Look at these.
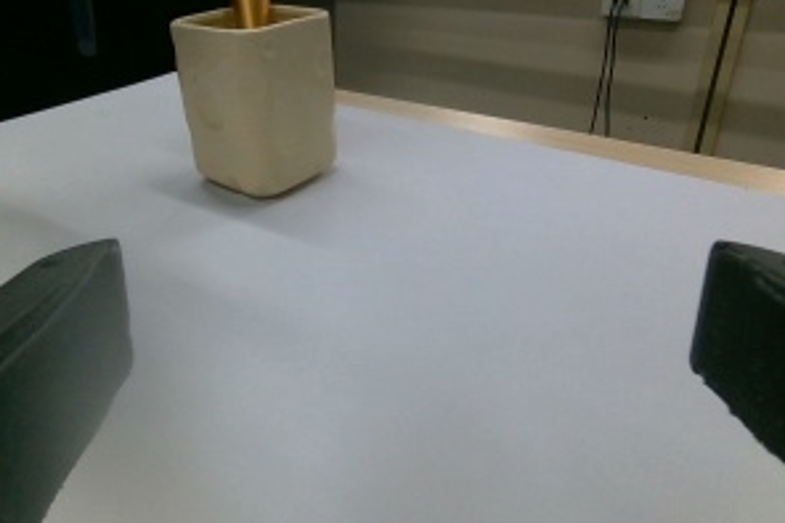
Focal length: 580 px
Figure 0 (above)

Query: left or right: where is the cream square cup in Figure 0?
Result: Left
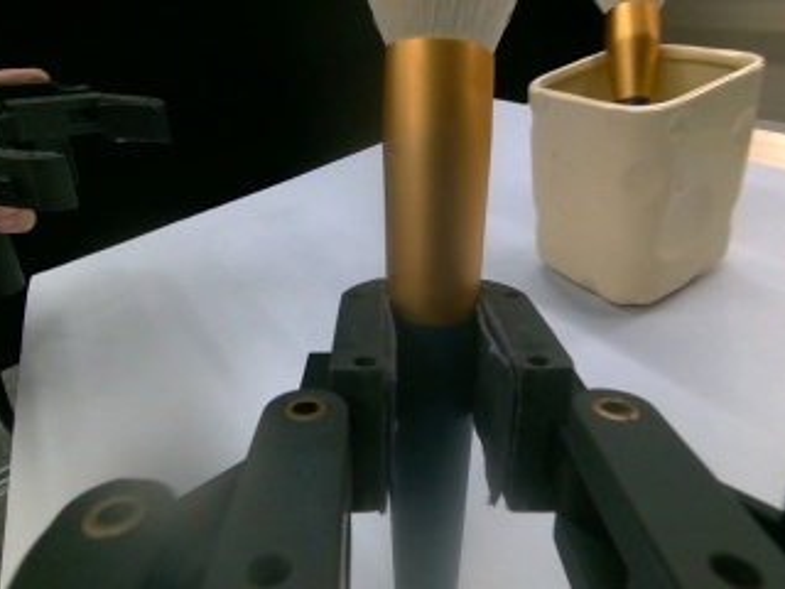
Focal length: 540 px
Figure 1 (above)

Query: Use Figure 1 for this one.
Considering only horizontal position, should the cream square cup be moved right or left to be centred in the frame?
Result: Left
